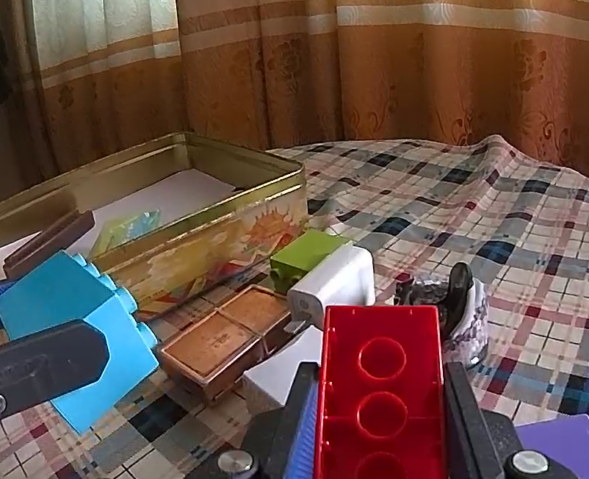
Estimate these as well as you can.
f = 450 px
[request] distance camera the white charger located at x=332, y=286
[reply] About 0.214 meters
[request] Do you see a red translucent brick anywhere? Return a boolean.
[reply] True
[request] Where in the image do you see the green brick, and how far from the camera (in m)?
[reply] x=302, y=258, 0.248 meters
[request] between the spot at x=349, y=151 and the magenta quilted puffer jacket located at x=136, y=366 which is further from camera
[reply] Not visible
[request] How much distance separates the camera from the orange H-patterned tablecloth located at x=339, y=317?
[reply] No orange H-patterned tablecloth in this image
